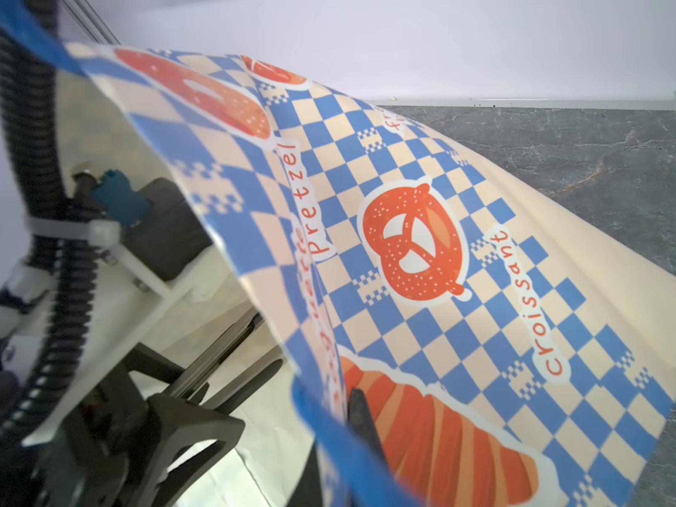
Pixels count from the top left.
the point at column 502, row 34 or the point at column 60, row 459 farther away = point at column 502, row 34
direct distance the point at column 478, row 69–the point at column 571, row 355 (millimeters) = 442
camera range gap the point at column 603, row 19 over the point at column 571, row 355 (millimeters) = 187
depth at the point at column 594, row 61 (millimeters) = 384
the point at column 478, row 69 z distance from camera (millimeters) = 439
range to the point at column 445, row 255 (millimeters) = 178
